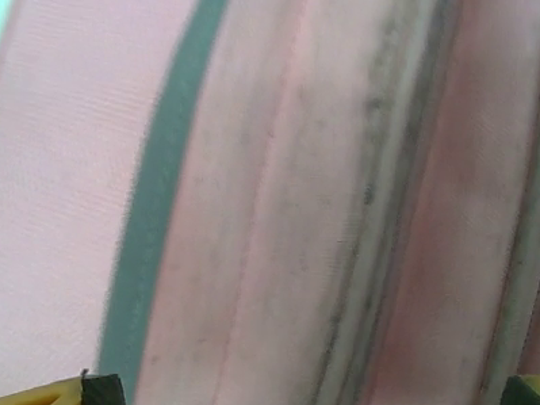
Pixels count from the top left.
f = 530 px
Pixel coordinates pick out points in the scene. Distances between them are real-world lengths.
How distant is the spot at pixel [94, 37] from the spot at pixel [119, 182]? Roughly is fine. Don't use digits.
Two inches.
How far is the spot at pixel [81, 297] from me, looking through this camera? Roughly is fine. Don't use digits.
Six inches.
The spot at pixel [22, 41] is how far from the spot at pixel [536, 156]? Roughly is fine. Don't use digits.
Seven inches.
Need depth of the spot at pixel [22, 41] from the camera. Roughly is fine. Don't use digits.
Seven inches.
What's the depth of the spot at pixel [536, 156] in this frame? Roughly is fine. Don't use digits.
Four inches.
Which is nearer in depth, the spot at pixel [98, 396] or the spot at pixel [119, 182]?
The spot at pixel [98, 396].
Range to the spot at pixel [88, 210]? Roughly is fine. Don't use digits.
Six inches.
